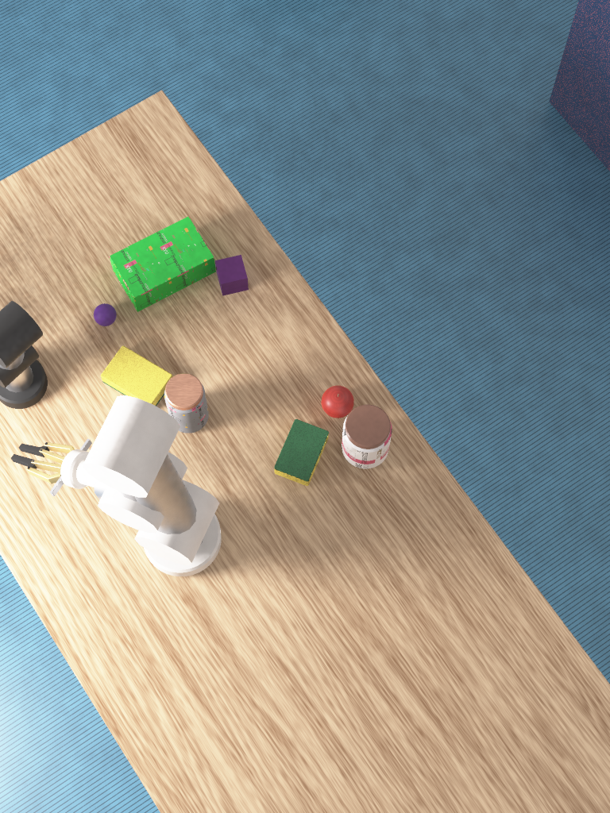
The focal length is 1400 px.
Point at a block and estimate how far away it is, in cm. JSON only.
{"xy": [232, 275], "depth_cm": 262.8}
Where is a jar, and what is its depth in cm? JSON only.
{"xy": [187, 402], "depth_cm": 245.2}
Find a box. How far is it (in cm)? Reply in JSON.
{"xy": [163, 263], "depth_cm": 262.2}
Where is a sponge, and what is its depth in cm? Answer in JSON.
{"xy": [136, 376], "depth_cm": 257.6}
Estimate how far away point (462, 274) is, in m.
3.574
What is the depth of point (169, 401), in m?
2.454
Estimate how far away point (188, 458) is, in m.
2.551
